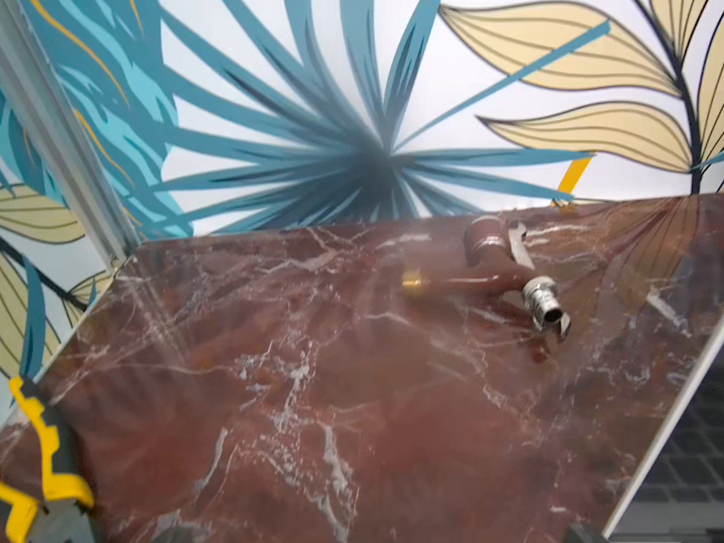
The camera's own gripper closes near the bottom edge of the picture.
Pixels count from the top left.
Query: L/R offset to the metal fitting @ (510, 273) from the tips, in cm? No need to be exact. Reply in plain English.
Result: In the left-right direction, the metal fitting @ (510, 273) is displaced from the claw by 10 centimetres to the right.
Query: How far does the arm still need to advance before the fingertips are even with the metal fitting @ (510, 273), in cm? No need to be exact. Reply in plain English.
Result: In the gripper's forward direction, the gap from the tips to the metal fitting @ (510, 273) measures 21 centimetres.
